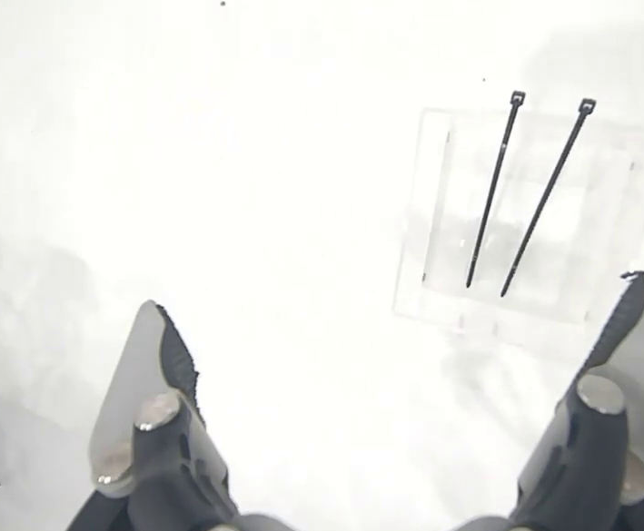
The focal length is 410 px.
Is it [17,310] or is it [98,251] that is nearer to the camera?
[98,251]

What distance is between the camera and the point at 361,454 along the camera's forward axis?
0.269 metres

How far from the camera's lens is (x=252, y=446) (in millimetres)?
324

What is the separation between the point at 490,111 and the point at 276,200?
0.448 feet

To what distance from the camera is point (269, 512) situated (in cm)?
32.9

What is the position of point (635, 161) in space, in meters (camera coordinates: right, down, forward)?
(0.138, -0.046, 0.154)

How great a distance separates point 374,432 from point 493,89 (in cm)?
21.4

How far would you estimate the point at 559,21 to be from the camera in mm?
160

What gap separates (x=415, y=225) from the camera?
21.7cm

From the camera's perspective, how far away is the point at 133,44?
0.289 metres

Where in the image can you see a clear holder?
(641, 190)

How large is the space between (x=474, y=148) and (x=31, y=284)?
0.398 m

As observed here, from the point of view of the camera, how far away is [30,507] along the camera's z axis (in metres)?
2.032

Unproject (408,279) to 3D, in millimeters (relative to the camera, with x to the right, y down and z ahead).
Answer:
(51, 8, 226)

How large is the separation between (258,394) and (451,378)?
0.149 m

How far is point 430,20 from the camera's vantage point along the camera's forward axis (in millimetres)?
189

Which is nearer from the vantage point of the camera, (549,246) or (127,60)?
(549,246)

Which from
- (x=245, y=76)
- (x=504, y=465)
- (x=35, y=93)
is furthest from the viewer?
(x=35, y=93)
